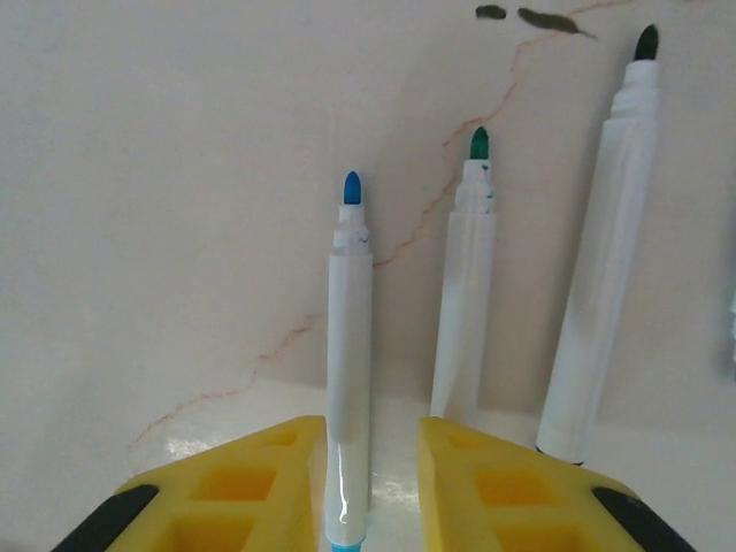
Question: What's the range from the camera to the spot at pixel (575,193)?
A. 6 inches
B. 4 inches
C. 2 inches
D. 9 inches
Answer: B.

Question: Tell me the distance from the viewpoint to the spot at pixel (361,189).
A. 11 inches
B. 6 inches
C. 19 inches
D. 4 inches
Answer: D.

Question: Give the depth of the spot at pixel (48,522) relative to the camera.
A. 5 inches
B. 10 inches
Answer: A.

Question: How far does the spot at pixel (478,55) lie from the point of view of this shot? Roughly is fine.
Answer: 3 inches

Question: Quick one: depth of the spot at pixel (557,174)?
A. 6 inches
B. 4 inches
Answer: B.

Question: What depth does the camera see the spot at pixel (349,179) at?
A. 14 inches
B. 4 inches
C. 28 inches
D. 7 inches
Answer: B.

